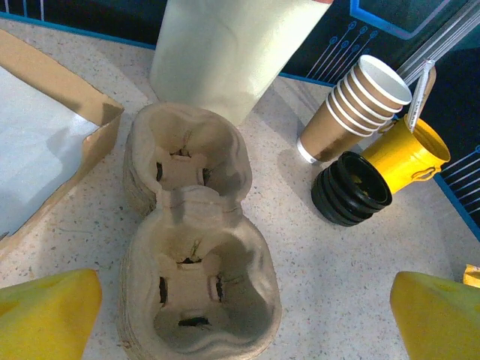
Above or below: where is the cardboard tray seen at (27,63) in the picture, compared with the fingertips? above
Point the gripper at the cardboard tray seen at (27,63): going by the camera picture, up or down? up
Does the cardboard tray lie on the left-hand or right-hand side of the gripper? left
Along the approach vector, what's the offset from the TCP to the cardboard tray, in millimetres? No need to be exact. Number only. 236
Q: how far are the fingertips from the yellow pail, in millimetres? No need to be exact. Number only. 435
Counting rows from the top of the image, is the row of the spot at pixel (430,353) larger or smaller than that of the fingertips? larger
